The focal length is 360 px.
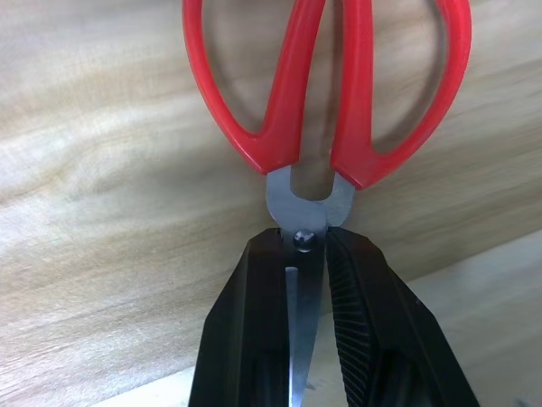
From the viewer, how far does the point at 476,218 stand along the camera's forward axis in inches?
4.60

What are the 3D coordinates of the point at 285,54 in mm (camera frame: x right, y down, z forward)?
(4, -40, 97)

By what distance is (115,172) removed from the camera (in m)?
0.106

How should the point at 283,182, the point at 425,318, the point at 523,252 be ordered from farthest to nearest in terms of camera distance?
the point at 523,252 → the point at 283,182 → the point at 425,318

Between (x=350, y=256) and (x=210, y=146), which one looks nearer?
(x=350, y=256)

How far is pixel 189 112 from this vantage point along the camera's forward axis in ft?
0.354

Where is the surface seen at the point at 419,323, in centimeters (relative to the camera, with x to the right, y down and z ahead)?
(2.7, 2.2, 6.4)

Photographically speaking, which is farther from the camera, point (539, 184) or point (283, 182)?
point (539, 184)

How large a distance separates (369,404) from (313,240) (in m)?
0.040

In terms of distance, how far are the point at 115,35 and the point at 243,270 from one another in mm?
85

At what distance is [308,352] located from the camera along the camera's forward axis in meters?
0.099

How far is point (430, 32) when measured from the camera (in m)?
0.116

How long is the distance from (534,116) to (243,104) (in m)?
0.100

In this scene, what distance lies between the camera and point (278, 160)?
96mm

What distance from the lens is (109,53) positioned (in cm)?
10.9

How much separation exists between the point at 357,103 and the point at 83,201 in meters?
0.084

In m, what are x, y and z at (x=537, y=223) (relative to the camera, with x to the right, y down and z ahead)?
(0.092, 0.007, 0.120)

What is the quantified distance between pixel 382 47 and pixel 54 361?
0.136 meters

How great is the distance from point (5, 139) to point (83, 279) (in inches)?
1.85

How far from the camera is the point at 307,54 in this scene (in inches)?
3.84

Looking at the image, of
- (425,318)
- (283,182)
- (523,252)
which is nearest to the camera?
(425,318)

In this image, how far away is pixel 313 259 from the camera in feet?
0.309

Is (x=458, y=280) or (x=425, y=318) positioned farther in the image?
(x=458, y=280)
